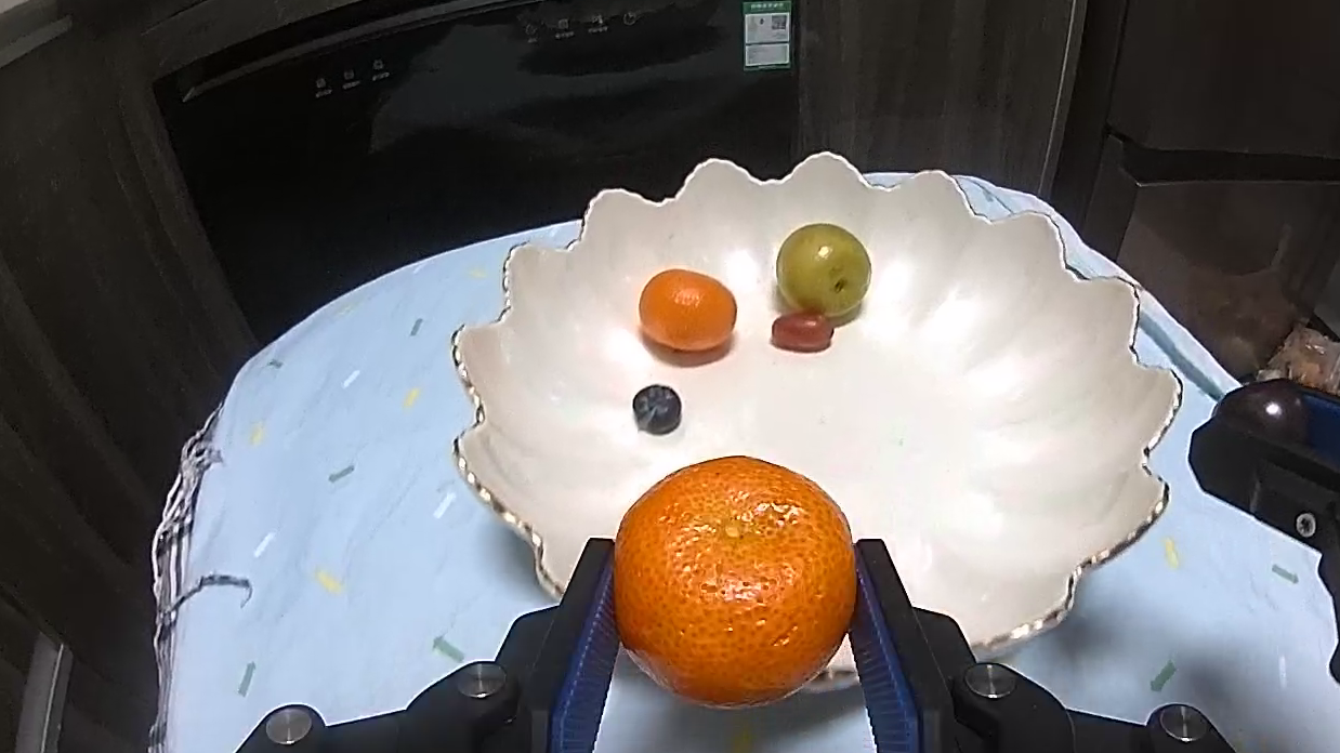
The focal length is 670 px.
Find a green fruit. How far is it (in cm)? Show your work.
Location: (823, 263)
Edges: (778, 257), (869, 281)
Apparent size = √((869 - 778)² + (281 - 257)²) = 94 px
Real size ≈ 4.7 cm
Distance = focal length · real size / apparent size = 670 · 4.7 / 94 = 33.5 cm
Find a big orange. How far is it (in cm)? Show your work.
Location: (732, 556)
Edges: (614, 581), (855, 581)
Apparent size = 855 - 614 = 241 px
Real size ≈ 3.9 cm
Distance = focal length · real size / apparent size = 670 · 3.9 / 241 = 10.8 cm
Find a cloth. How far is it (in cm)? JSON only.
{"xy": [336, 570], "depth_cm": 24.1}
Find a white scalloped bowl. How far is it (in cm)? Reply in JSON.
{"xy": [985, 414], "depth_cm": 29.0}
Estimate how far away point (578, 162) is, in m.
0.57
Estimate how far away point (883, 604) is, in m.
0.10
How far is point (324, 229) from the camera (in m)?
0.53
